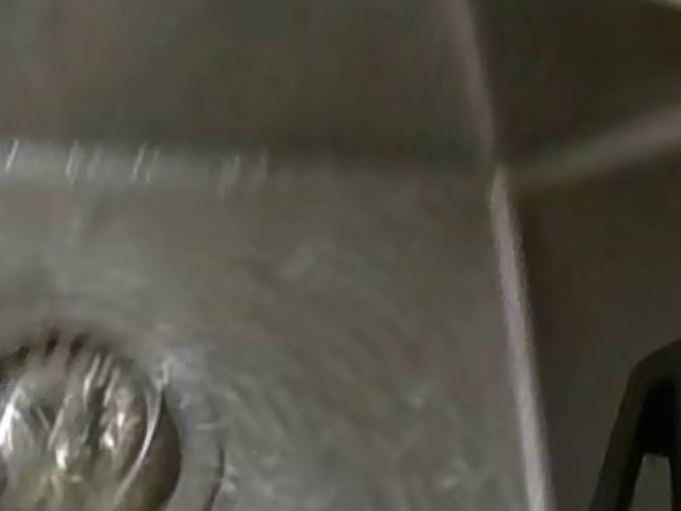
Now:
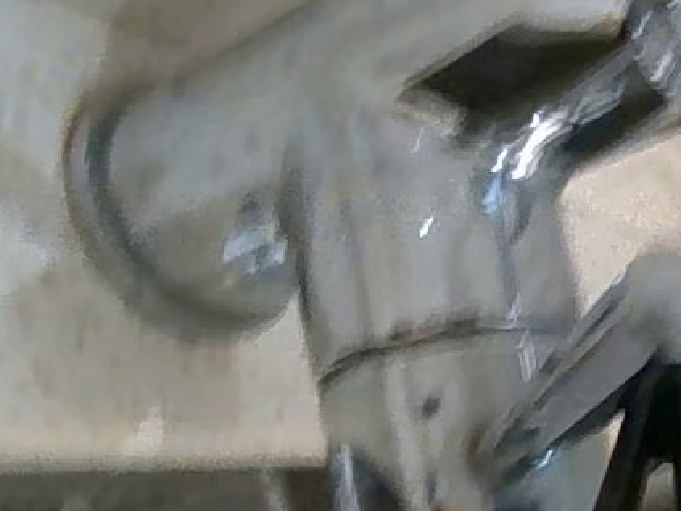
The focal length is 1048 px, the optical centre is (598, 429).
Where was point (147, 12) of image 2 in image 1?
out of view
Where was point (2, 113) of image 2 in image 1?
out of view
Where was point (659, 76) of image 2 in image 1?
out of view
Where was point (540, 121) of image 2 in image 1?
out of view
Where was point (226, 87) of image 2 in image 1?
out of view
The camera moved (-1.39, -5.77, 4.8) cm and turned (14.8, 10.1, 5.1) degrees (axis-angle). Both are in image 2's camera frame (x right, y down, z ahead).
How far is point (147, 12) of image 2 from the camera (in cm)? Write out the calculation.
Same point in image 1: out of view, so can't triangulate
Depth ≈ 19.5 cm
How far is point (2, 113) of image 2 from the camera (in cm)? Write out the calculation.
Same point in image 1: out of view, so can't triangulate
Depth ≈ 17.4 cm
